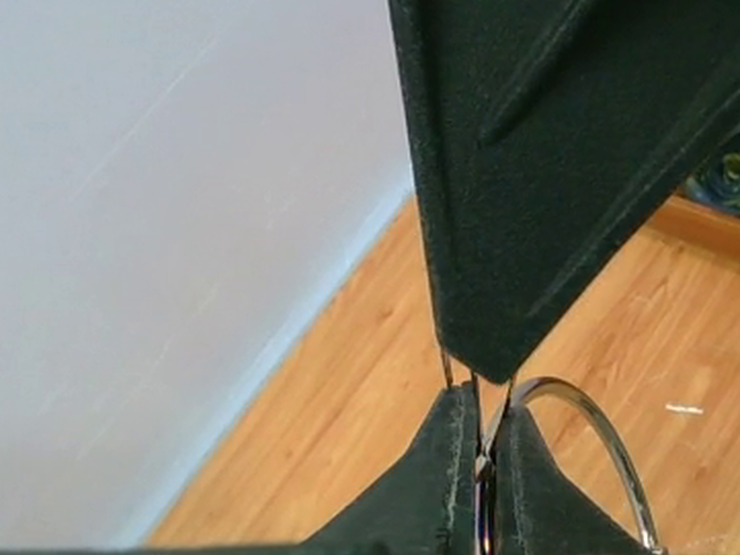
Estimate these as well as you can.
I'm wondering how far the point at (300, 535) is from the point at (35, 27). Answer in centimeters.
44.1
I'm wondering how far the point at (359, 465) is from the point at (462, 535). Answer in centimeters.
57.3
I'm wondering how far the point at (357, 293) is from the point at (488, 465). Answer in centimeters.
68.7
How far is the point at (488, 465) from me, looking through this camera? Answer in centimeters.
10.8
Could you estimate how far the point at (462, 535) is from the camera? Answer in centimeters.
8.4
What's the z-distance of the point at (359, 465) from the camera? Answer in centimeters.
64.4
